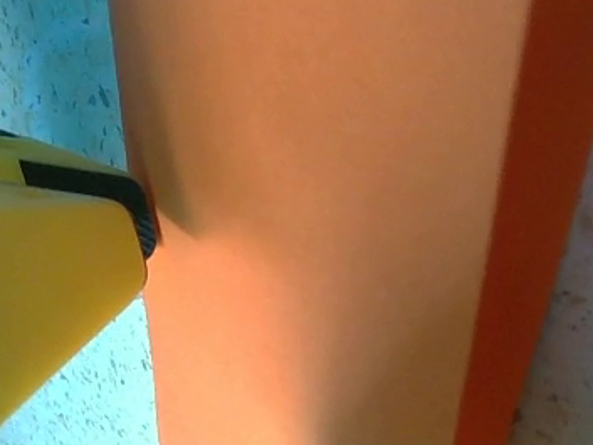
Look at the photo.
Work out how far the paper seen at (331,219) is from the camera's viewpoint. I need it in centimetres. 8.3
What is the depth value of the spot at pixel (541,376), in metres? 0.081
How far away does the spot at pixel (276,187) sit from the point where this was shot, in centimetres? 9.2
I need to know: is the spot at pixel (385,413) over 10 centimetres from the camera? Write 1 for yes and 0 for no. 0
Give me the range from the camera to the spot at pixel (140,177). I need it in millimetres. 131
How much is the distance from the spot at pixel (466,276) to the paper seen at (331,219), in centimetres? 2.1
